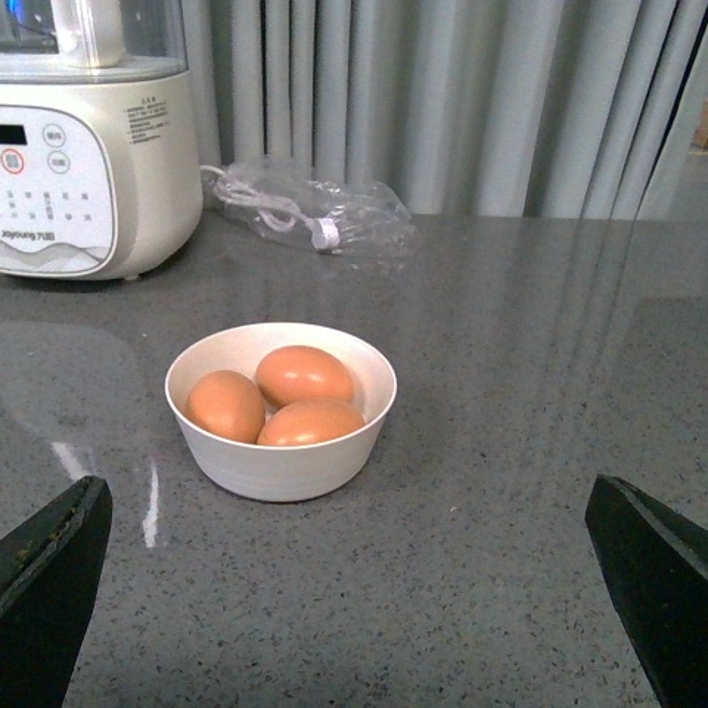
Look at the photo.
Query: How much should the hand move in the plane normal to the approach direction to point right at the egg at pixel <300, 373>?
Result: 0.3 cm left and 9.8 cm down
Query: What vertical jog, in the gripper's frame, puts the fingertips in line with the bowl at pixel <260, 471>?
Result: 10.6 cm down
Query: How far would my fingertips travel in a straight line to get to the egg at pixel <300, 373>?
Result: ~22.3 cm
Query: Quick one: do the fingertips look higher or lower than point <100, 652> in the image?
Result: higher
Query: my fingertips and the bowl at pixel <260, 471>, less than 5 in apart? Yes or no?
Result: no
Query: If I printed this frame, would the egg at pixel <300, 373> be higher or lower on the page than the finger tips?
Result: higher
